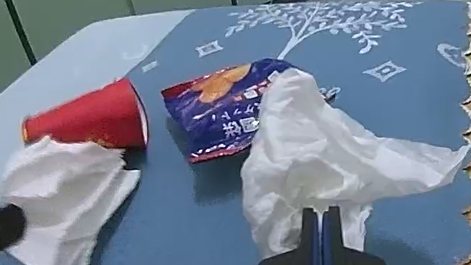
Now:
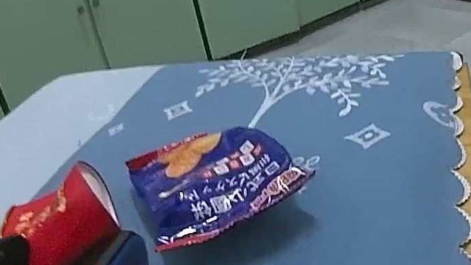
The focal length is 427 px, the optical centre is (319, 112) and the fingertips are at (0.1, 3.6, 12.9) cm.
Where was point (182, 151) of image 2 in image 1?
[215, 80]
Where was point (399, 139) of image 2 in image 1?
[413, 74]
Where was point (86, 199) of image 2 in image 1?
[127, 111]
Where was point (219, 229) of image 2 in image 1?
[246, 144]
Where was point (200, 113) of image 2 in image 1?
[230, 51]
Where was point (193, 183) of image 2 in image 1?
[225, 106]
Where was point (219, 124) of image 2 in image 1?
[249, 58]
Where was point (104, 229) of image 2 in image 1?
[140, 143]
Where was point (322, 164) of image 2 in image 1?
[342, 93]
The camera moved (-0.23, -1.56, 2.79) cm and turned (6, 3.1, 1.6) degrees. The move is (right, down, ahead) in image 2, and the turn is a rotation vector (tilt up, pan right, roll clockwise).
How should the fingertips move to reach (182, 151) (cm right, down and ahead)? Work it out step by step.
Same point in image 1: (215, 80)
Lens distortion: too large to triangulate
Depth by eye ≈ 27.8 cm
Right of the camera ≈ -9.3 cm
Down from the camera ≈ 2.7 cm
From the fingertips = (right, down, depth) - fingertips = (-9.3, 2.7, 27.8) - (0.1, 3.6, 12.9) = (-9.4, -0.9, 14.9) cm
Would closing now pinch that exact spot? no
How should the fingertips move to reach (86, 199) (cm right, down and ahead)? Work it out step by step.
Same point in image 1: (127, 111)
Lens distortion: too large to triangulate
Depth by eye ≈ 21.6 cm
Right of the camera ≈ -13.5 cm
Down from the camera ≈ 5.0 cm
From the fingertips = (right, down, depth) - fingertips = (-13.5, 5.0, 21.6) - (0.1, 3.6, 12.9) = (-13.6, 1.4, 8.7) cm
Would closing now pinch that exact spot? no
